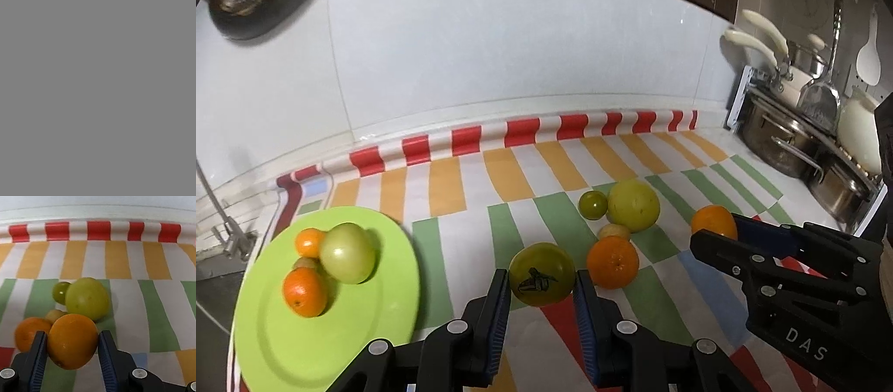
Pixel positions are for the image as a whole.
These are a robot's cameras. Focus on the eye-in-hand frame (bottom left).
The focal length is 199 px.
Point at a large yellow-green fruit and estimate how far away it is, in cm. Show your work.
Pixel: (87, 298)
Edge pixels: (66, 291), (110, 305)
Span in the image = sqrt((110 - 66)^2 + (305 - 291)^2) = 46 px
Real span: about 4.9 cm
Depth = focal length * real span / span in the image = 199 * 4.9 / 46 = 21.2 cm
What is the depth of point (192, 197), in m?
0.30
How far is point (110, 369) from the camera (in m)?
0.08
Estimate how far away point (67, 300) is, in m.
0.21
